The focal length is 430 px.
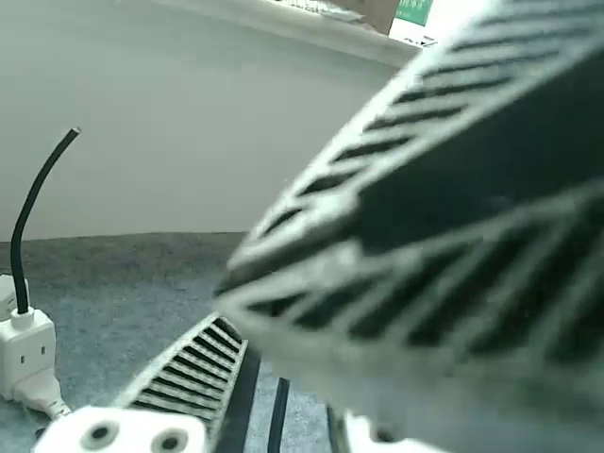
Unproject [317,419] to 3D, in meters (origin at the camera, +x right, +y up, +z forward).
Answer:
(0.011, -0.134, 0.300)

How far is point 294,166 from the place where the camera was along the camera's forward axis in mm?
557

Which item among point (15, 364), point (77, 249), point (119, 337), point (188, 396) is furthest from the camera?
point (77, 249)

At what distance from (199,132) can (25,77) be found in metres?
0.166

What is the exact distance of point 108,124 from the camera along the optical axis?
422 mm

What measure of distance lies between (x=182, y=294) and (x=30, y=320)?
0.149 meters

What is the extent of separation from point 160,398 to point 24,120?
15.41 inches

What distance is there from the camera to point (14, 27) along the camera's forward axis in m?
0.347

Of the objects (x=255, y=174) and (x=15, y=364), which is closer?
(x=15, y=364)

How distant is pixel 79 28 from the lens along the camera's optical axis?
37.0cm

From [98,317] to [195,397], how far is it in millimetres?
304

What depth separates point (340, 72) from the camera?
52.5cm

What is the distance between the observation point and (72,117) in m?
0.402

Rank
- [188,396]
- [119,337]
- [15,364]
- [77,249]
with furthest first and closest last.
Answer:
[77,249] → [119,337] → [15,364] → [188,396]

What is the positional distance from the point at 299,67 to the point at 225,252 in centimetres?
23.1

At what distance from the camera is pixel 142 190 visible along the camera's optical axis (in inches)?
18.39

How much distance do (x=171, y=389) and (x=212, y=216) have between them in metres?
0.444

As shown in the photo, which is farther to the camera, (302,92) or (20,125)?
(302,92)

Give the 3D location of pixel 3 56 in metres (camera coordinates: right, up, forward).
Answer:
(-0.248, 0.143, 0.352)

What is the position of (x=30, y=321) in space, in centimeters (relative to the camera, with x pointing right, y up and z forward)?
(-16.6, -5.7, 26.2)

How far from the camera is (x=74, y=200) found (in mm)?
436

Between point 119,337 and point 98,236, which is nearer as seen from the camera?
point 119,337

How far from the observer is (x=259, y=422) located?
11.36 inches
